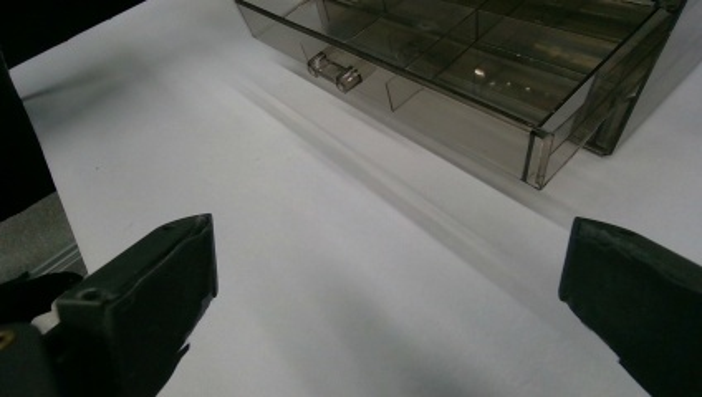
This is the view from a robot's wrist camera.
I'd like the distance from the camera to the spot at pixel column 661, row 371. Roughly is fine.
approximately 66 millimetres

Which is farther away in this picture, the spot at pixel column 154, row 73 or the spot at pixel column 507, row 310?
the spot at pixel column 154, row 73

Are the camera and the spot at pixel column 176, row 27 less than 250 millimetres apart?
no

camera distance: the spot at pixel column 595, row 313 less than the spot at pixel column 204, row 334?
yes

